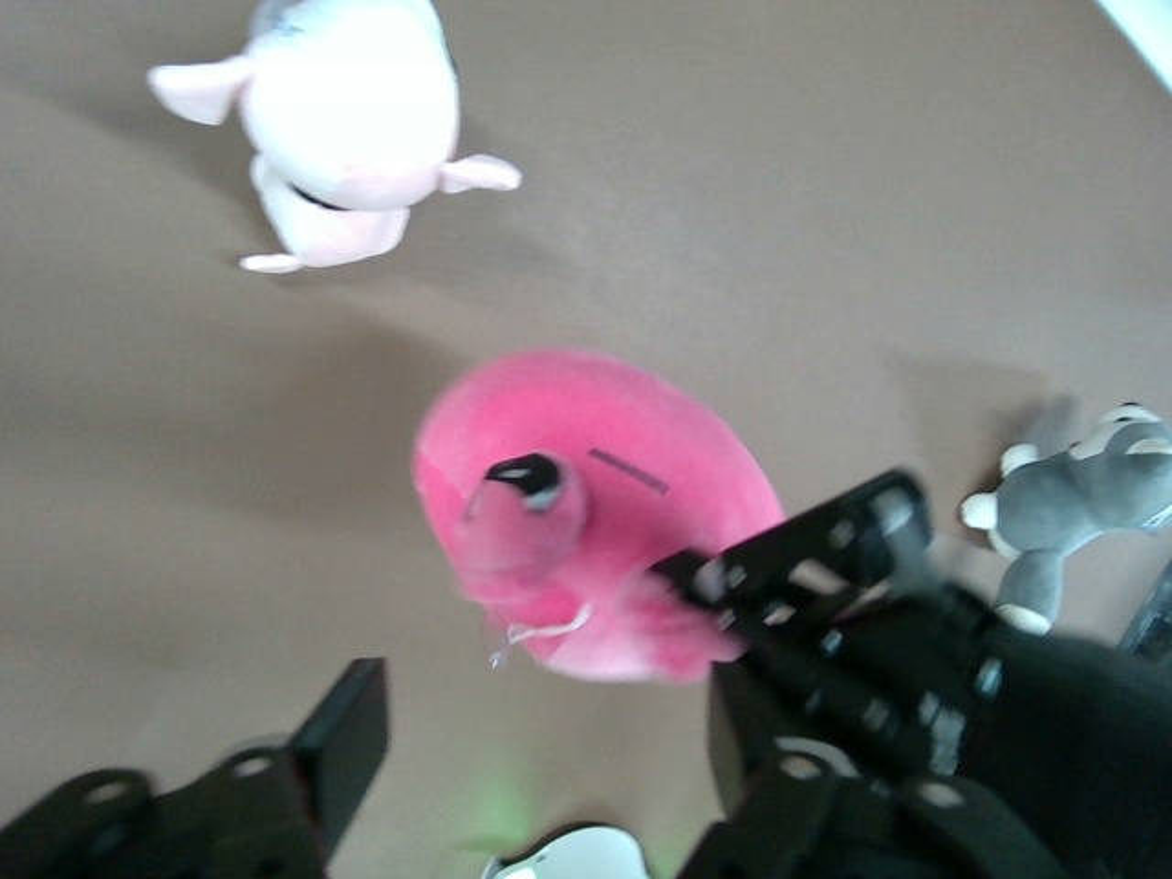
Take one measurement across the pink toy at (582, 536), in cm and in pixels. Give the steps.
True span ≈ 11.0 cm
Edges: (543, 664), (633, 369)
Span in pixels = √((633 - 543)² + (664 - 369)²) = 308 px
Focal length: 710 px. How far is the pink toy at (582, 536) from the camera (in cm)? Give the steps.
Distance from the camera = focal length · true span / span in pixels = 710 · 11.0 / 308 = 25.4 cm
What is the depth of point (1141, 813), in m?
0.15
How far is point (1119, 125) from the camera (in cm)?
70.6
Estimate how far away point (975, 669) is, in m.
0.17
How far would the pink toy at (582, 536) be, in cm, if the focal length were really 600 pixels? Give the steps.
Distance from the camera = focal length · true span / span in pixels = 600 · 11.0 / 308 = 21.4 cm
